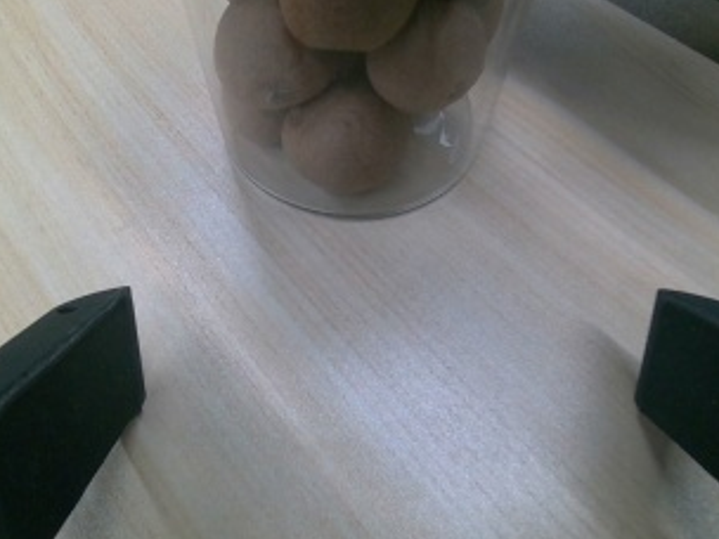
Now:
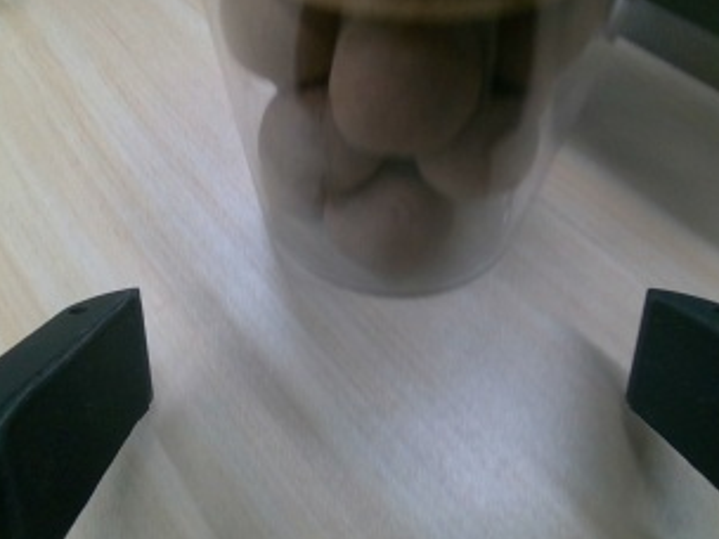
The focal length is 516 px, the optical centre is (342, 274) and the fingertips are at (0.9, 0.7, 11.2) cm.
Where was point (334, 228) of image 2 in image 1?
[291, 145]
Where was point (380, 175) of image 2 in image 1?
[333, 86]
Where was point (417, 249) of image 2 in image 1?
[371, 167]
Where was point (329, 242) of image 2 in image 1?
[287, 161]
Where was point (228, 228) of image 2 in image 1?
[190, 156]
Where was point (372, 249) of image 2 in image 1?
[328, 167]
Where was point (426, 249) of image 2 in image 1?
[380, 167]
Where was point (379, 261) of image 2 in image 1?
[336, 180]
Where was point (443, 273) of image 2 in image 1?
[398, 194]
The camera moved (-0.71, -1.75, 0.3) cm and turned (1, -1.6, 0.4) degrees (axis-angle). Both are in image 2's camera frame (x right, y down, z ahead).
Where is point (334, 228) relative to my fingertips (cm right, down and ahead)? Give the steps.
In image 1: (291, 145)
Lens distortion: small
With the camera's turn undone = (291, 145) rotated by (-1, 1.6, -0.4) degrees = (305, 155)
Disparity in y = 155 - 228 = -73 px
Pixels from centre = 155 - 274 = -119 px
Depth = (focal length * move down - pixels from centre * move ahead) / disparity = (516 * (-1.75) - (-119) * 0.3) / (-73) = (-903 - (-35.7)) / (-73) = -867.3 / (-73) = 11.9 cm
Right of the camera = (x - centre x) * depth / focal length = (334 - 342) * 11.9 / 516 = -0.2 cm
Down from the camera = (y - centre y) * depth / focal length = (228 - 274) * 11.9 / 516 = -1.1 cm
Offset = (right, down, depth) - fingertips = (-0.2, -1.1, 11.9) - (0.9, 0.7, 11.2) = (-1.1, -1.8, 0.7) cm
Would the fingertips close on that exact spot? maybe
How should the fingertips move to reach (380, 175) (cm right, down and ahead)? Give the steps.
In image 1: (333, 86)
Lens distortion: small
With the camera's turn undone = (333, 86) rotated by (-1, 1.6, -0.4) degrees = (346, 96)
Disparity in y = 96 - 175 = -79 px
Pixels from centre = 96 - 274 = -178 px
Depth = (focal length * move down - pixels from centre * move ahead) / disparity = (516 * (-1.75) - (-178) * 0.3) / (-79) = (-903 - (-53.4)) / (-79) = -849.6 / (-79) = 10.8 cm
Right of the camera = (x - centre x) * depth / focal length = (380 - 342) * 10.8 / 516 = 0.8 cm
Down from the camera = (y - centre y) * depth / focal length = (175 - 274) * 10.8 / 516 = -2.1 cm
Offset = (right, down, depth) - fingertips = (0.8, -2.1, 10.8) - (0.9, 0.7, 11.2) = (-0.1, -2.8, -0.4) cm
Would the fingertips close on that exact spot? no
